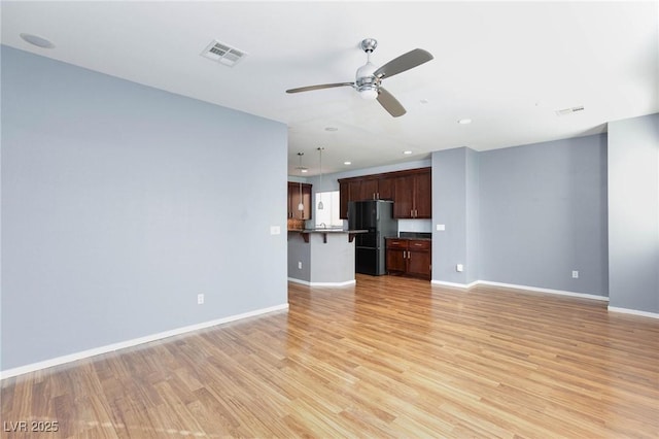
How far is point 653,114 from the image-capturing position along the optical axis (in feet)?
13.4

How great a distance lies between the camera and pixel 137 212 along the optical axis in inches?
125

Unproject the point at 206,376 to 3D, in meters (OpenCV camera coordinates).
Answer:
(-0.98, 1.25, 2.52)

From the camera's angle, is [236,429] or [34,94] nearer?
[236,429]

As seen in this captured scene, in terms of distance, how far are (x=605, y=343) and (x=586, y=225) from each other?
2.64m

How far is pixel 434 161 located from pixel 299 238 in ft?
10.2

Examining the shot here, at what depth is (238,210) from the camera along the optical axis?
396 cm

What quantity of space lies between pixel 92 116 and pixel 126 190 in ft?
2.34

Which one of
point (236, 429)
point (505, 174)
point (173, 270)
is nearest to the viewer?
point (236, 429)

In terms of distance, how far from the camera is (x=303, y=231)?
233 inches

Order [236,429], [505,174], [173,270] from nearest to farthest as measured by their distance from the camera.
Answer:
1. [236,429]
2. [173,270]
3. [505,174]

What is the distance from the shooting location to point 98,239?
293cm

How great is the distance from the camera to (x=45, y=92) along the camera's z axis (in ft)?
8.82

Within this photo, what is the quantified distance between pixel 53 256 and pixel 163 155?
1334 mm

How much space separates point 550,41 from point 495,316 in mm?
3156

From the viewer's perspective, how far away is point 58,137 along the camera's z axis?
2.74m

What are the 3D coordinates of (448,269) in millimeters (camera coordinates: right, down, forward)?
(2318, 973, 6141)

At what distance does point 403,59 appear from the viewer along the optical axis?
7.00 ft

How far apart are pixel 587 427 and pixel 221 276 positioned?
3468mm

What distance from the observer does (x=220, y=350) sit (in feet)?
9.87

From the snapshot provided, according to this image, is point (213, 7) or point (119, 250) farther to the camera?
point (119, 250)

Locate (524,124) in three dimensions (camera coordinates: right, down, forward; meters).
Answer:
(2.80, -1.37, 4.53)

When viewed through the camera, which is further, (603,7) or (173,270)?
(173,270)
